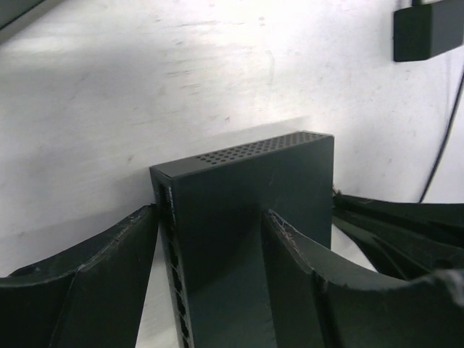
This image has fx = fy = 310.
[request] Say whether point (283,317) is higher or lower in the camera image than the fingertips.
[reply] lower
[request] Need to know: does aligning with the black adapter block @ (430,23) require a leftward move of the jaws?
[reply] no
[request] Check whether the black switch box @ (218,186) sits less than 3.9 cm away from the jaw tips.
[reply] yes
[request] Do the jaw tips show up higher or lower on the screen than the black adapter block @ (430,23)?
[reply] lower
